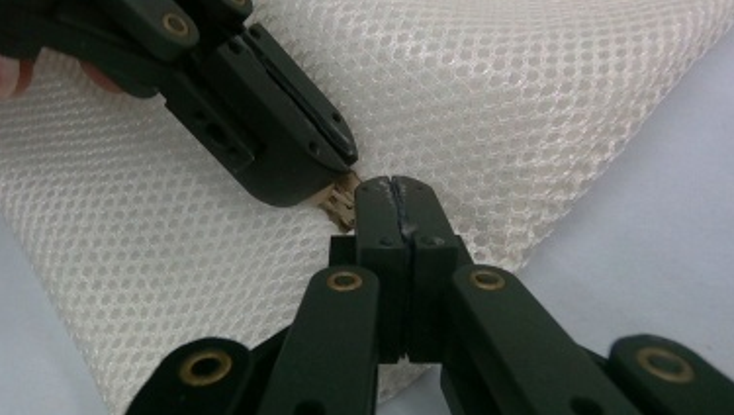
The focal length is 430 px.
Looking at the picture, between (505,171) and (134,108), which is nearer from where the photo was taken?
(505,171)

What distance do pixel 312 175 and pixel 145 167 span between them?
5.7cm

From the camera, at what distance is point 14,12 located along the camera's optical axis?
0.243 feet

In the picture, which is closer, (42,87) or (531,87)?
(531,87)

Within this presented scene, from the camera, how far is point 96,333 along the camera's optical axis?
99mm

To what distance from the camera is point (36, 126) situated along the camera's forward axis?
137 mm

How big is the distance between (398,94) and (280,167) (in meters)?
0.03

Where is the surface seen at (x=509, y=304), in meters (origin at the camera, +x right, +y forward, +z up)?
(0.022, 0.065, -0.015)

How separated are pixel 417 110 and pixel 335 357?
2.51 inches

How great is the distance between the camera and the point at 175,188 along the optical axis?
114 millimetres

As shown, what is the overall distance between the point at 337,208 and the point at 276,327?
3.0 cm

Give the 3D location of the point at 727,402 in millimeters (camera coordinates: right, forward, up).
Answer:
(43, 52, -23)

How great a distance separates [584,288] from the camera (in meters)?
0.11

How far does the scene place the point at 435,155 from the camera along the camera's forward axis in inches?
3.93

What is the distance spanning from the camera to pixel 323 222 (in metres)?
0.10

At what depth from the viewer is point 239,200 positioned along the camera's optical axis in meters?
0.11

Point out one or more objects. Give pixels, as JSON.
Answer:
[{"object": "mesh", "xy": [539, 92]}]
